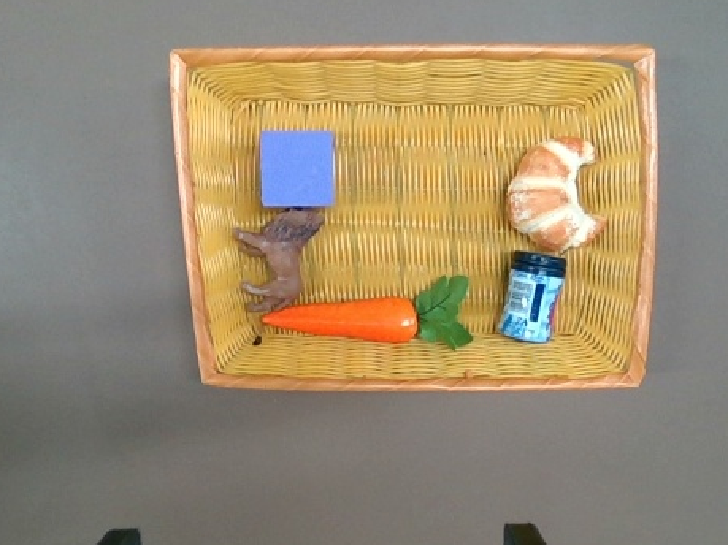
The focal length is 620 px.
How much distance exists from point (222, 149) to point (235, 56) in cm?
8.6

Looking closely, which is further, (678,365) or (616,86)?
(678,365)

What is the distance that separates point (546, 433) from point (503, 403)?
5.4 centimetres

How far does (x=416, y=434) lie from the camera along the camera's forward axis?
0.60 meters

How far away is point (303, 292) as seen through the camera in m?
0.59

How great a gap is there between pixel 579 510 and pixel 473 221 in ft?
1.04

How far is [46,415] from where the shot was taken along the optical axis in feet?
2.00

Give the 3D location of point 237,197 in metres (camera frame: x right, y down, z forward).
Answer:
(-0.117, -0.069, 0.572)

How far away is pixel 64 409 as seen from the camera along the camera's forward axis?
60.8cm

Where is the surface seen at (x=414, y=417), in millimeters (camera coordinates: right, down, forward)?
(50, 144, 601)

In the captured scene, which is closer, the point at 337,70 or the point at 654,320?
the point at 337,70

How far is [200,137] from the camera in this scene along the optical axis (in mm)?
531

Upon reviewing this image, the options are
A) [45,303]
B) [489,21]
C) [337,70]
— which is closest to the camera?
[337,70]

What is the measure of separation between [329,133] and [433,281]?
170 millimetres

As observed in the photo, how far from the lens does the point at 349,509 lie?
2.011ft

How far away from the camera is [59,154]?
1.903ft

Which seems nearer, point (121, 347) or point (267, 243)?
point (267, 243)

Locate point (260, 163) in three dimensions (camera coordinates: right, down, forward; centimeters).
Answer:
(-8.6, -9.0, 51.7)

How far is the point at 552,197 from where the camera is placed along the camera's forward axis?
53.6 centimetres

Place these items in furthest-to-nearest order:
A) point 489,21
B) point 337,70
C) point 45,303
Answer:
1. point 45,303
2. point 489,21
3. point 337,70

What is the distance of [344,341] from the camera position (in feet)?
1.91

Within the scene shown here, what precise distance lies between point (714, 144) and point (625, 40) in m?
0.13

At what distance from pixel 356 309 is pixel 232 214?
14.3cm
